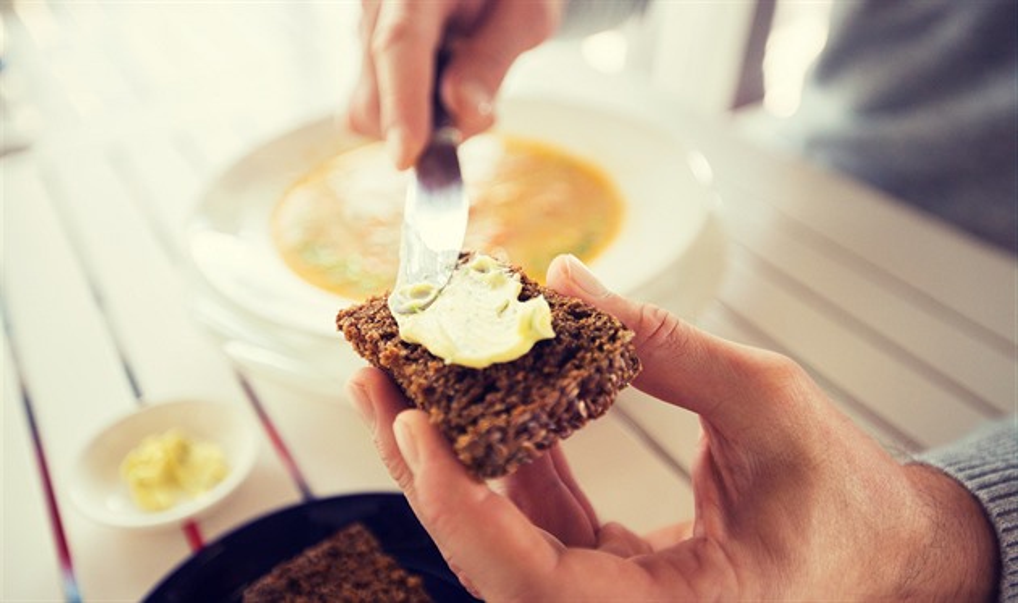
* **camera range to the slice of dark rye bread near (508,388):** 27 centimeters
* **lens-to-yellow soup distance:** 51 centimeters
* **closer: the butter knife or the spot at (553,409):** the spot at (553,409)
